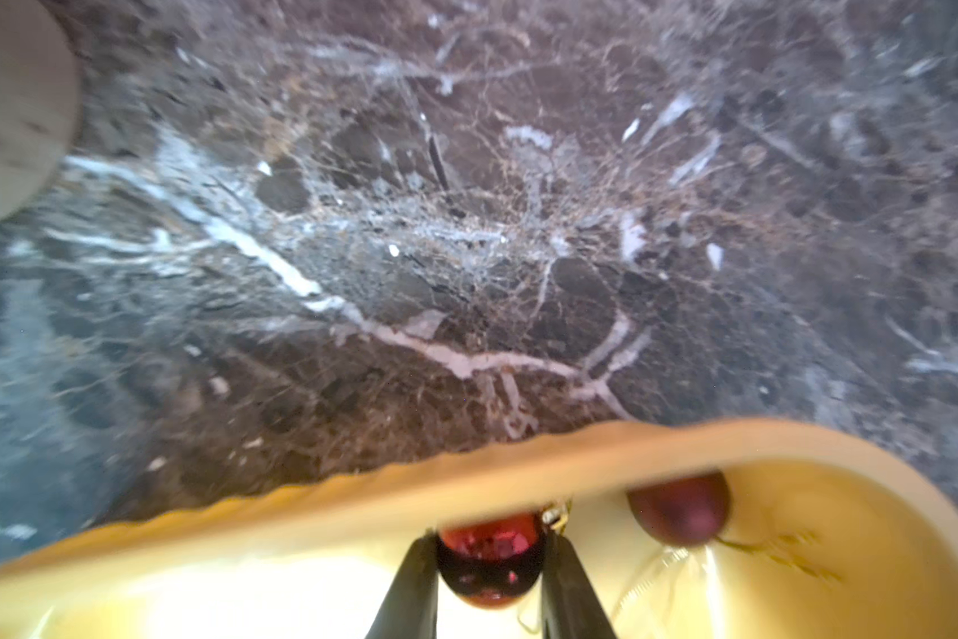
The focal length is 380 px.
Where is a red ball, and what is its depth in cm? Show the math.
Location: (682, 508)
Edge pixels: (639, 523), (731, 502)
Size in the image = sqrt((731 - 639)**2 + (523 - 502)**2) = 94 px
Real size ~ 2.5 cm
Distance from the camera = focal length * real size / size in the image = 380 * 2.5 / 94 = 10.1 cm
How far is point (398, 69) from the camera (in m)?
0.122
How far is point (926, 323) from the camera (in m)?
0.140
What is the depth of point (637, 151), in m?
0.130
